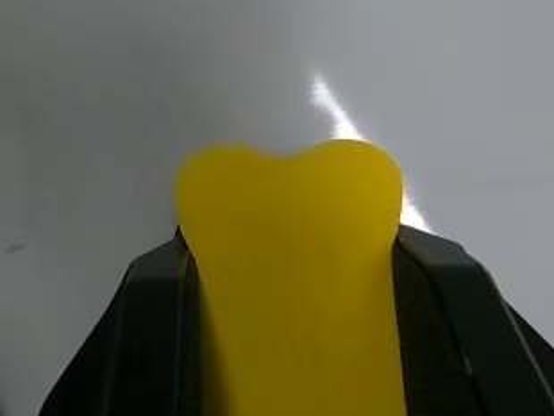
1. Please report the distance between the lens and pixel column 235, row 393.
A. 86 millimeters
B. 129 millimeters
A.
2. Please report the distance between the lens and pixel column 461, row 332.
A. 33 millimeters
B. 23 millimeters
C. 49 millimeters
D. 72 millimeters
D.
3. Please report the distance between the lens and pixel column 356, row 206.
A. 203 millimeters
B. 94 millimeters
B.
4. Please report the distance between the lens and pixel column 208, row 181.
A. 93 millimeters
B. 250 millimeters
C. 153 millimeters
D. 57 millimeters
A.
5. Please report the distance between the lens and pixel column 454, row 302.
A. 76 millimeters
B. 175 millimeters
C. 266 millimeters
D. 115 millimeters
A.
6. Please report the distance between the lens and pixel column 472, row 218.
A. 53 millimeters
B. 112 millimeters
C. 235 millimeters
B.
